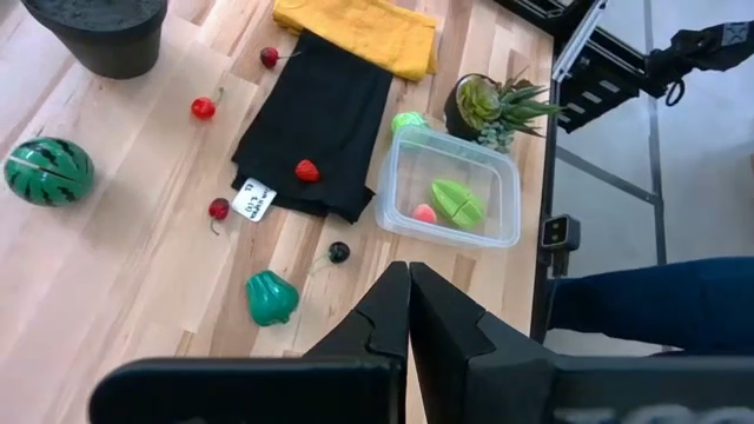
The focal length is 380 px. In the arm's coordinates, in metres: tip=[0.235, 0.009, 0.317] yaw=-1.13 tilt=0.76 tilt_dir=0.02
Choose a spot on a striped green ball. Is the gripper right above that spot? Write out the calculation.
Striped green ball: at (48, 164)
Spot straight below the gripper: (276, 330)
Gap right in the picture ≈ -0.209 m
Gap up in the picture ≈ 0.132 m
Picture right, in the arm's axes = (cos(yaw), sin(yaw)) = (cos(-1.13), sin(-1.13)) = (0.427, -0.904)
Picture up, in the arm's axes = (-sin(yaw), cos(yaw)) = (0.904, 0.427)
Move = gap right · picture right + gap up · picture up = -0.209 · (0.427, -0.904) + 0.132 · (0.904, 0.427) = (0.030, 0.245) m
New position = tip + move = (0.235, 0.009) + (0.030, 0.245) = (0.265, 0.254) m
Distance to move = √(0.030² + 0.245²) = 0.247 m
Lined up (within 0.02 m)? 0.247 ≥ 0.02, so no
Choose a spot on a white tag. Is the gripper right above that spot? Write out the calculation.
White tag: at (255, 196)
Spot straight below the gripper: (276, 330)
Gap right in the picture ≈ -0.037 m
Gap up in the picture ≈ 0.147 m
Picture right, in the arm's axes = (cos(yaw), sin(yaw)) = (cos(-1.13), sin(-1.13)) = (0.427, -0.904)
Picture up, in the arm's axes = (-sin(yaw), cos(yaw)) = (0.904, 0.427)
Move = gap right · picture right + gap up · picture up = -0.037 · (0.427, -0.904) + 0.147 · (0.904, 0.427) = (0.117, 0.096) m
New position = tip + move = (0.235, 0.009) + (0.117, 0.096) = (0.352, 0.105) m
Distance to move = √(0.117² + 0.096²) = 0.151 m
Lined up (within 0.02 m)? 0.151 ≥ 0.02, so no
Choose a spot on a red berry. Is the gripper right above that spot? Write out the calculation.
Red berry: at (308, 172)
Spot straight below the gripper: (276, 330)
Gap right in the picture ≈ 0.019 m
Gap up in the picture ≈ 0.178 m
Picture right, in the arm's axes = (cos(yaw), sin(yaw)) = (cos(-1.13), sin(-1.13)) = (0.427, -0.904)
Picture up, in the arm's axes = (-sin(yaw), cos(yaw)) = (0.904, 0.427)
Move = gap right · picture right + gap up · picture up = 0.019 · (0.427, -0.904) + 0.178 · (0.904, 0.427) = (0.169, 0.059) m
New position = tip + move = (0.235, 0.009) + (0.169, 0.059) = (0.404, 0.068) m
Distance to move = √(0.169² + 0.059²) = 0.179 m
Lined up (within 0.02 m)? 0.179 ≥ 0.02, so no
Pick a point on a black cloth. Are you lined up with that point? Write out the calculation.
Black cloth: at (315, 124)
Spot straight below the gripper: (276, 330)
Gap right in the picture ≈ 0.026 m
Gap up in the picture ≈ 0.252 m
Picture right, in the arm's axes = (cos(yaw), sin(yaw)) = (cos(-1.13), sin(-1.13)) = (0.427, -0.904)
Picture up, in the arm's axes = (-sin(yaw), cos(yaw)) = (0.904, 0.427)
Move = gap right · picture right + gap up · picture up = 0.026 · (0.427, -0.904) + 0.252 · (0.904, 0.427) = (0.239, 0.084) m
New position = tip + move = (0.235, 0.009) + (0.239, 0.084) = (0.474, 0.093) m
Distance to move = √(0.239² + 0.084²) = 0.253 m
Lined up (within 0.02 m)? 0.253 ≥ 0.02, so no
